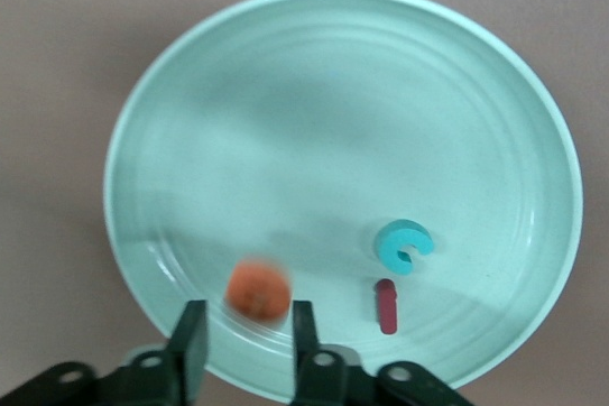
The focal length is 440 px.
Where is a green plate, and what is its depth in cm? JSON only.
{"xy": [249, 88], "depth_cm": 18.5}
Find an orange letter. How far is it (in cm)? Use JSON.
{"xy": [257, 291], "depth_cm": 19.2}
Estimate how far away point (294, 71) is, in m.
0.181
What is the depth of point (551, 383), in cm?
22.4
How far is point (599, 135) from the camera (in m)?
0.182
